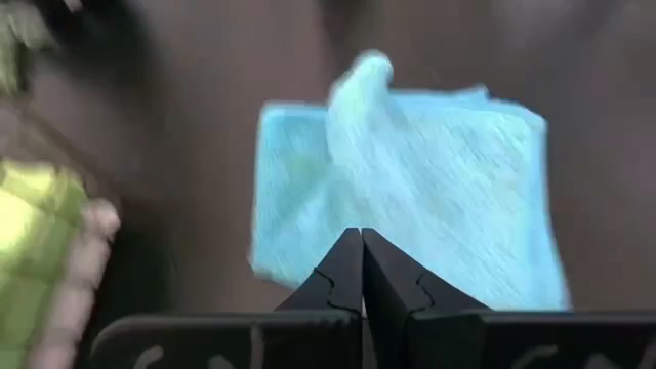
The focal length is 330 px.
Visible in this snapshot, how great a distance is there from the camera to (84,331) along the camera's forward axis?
0.19 meters

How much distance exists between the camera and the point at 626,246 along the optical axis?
187 millimetres

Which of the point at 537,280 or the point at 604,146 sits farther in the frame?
the point at 604,146

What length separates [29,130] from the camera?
0.26 meters

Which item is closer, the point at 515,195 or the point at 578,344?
the point at 578,344

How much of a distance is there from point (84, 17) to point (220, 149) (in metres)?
0.21

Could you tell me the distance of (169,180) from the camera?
0.756 feet

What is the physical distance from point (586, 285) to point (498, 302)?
5.3 centimetres

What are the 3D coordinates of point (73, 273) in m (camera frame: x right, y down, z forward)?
(-0.149, 0.049, 0.190)

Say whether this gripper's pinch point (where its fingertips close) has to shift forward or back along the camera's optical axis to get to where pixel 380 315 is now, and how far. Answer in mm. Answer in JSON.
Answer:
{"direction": "back", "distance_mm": 31}

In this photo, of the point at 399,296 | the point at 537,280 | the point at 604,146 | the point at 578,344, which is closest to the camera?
the point at 578,344

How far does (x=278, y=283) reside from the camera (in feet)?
0.64

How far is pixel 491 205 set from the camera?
7.72 inches

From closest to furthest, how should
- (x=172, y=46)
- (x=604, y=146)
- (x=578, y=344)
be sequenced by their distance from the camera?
(x=578, y=344)
(x=604, y=146)
(x=172, y=46)

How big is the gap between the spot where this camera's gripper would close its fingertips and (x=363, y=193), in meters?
0.10

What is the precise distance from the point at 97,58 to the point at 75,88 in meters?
0.03

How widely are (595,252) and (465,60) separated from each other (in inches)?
6.13

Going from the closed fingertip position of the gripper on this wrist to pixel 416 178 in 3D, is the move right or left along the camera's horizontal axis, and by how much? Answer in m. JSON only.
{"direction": "right", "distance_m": 0.043}

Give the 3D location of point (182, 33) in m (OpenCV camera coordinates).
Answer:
(-0.130, -0.136, 0.289)

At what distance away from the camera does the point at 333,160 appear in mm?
215

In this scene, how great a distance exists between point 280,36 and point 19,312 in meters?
0.25

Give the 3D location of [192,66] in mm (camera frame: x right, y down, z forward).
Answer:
(-114, -101, 272)

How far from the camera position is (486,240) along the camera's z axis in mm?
189

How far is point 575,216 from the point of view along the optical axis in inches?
7.74

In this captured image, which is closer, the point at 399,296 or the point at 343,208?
the point at 399,296

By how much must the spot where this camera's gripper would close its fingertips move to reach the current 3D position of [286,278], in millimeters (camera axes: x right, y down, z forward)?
(-36, 34, 86)

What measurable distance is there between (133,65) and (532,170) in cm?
31.3
